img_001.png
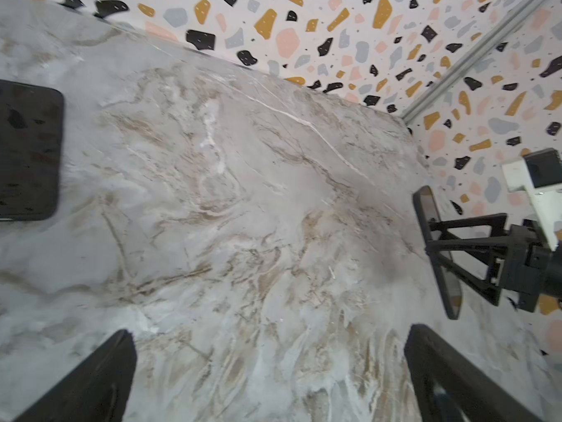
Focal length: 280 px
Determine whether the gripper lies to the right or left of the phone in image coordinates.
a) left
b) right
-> b) right
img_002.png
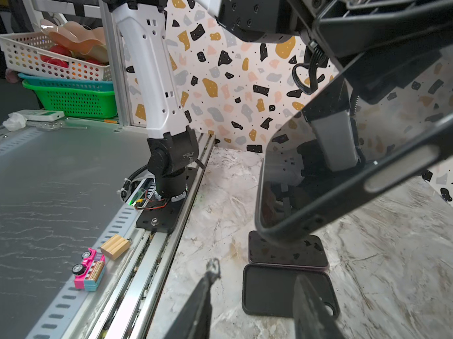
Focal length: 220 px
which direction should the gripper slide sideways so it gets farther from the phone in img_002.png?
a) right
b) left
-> b) left
